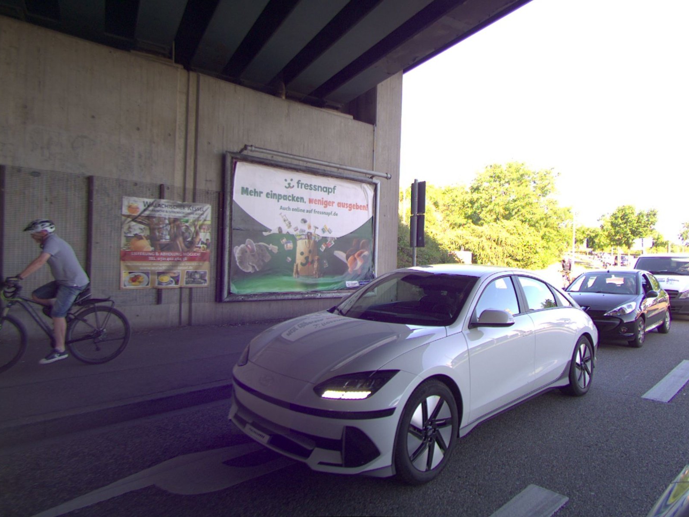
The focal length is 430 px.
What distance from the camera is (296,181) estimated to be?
903 centimetres

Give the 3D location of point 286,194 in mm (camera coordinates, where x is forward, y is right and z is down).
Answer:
(8886, -1194, -1271)

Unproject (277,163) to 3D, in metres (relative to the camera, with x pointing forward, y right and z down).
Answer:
(8.73, -1.37, -1.86)

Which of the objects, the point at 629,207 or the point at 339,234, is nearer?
the point at 339,234

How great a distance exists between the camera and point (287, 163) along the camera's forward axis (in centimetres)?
886

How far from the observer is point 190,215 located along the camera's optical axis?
25.6ft

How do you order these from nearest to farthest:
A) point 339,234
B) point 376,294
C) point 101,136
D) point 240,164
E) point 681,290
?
point 376,294 < point 101,136 < point 240,164 < point 339,234 < point 681,290

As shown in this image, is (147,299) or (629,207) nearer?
(147,299)

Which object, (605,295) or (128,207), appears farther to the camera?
(605,295)

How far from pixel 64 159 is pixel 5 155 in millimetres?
702

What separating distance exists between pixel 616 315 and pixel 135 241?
856 centimetres

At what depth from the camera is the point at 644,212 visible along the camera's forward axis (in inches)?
1863

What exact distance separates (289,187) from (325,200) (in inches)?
37.0

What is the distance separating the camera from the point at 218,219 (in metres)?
8.11

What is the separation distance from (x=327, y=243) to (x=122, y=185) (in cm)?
414

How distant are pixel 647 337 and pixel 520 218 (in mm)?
52126

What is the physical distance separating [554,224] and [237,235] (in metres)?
55.9

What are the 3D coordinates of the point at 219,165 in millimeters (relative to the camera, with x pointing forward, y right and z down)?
(8112, -2358, -1690)

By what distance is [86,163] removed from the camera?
681 cm

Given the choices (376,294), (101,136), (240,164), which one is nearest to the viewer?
(376,294)

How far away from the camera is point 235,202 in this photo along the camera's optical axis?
8.18 m

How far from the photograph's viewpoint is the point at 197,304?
792 cm

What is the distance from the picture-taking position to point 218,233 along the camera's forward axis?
26.6ft
